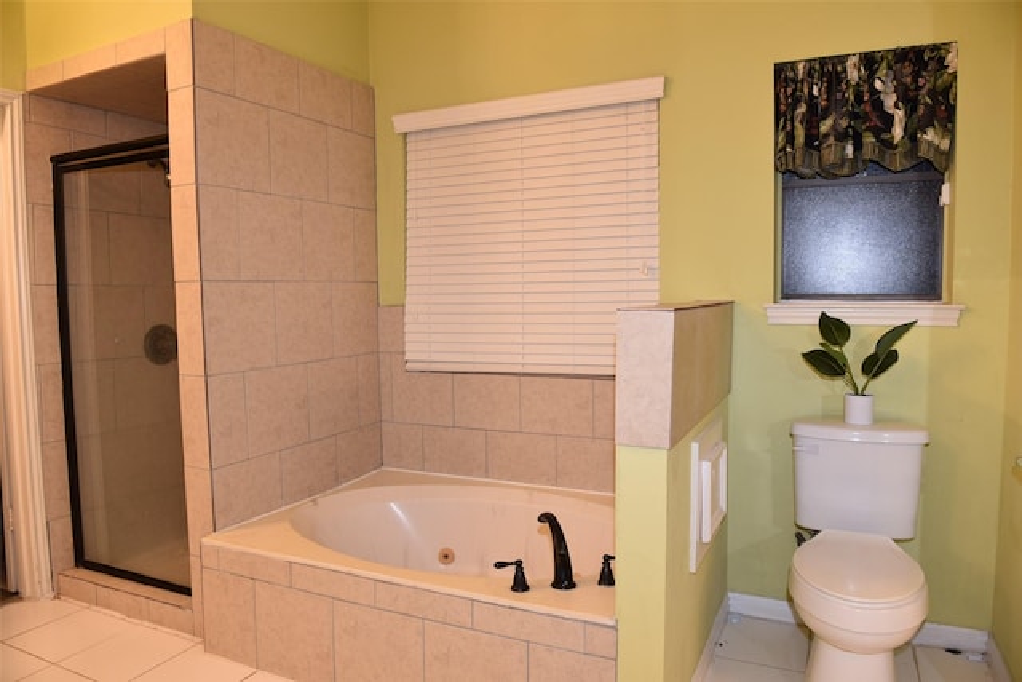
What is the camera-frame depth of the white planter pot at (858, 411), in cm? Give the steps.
Edges: (858, 394), (858, 426)
Actual span parallel to the image plane ≈ 10.9 cm
Span in the image = 426 - 394 = 32 px
Focal length ≈ 690 px
Distance = focal length · actual span / span in the image = 690 · 10.9 / 32 = 235.0 cm
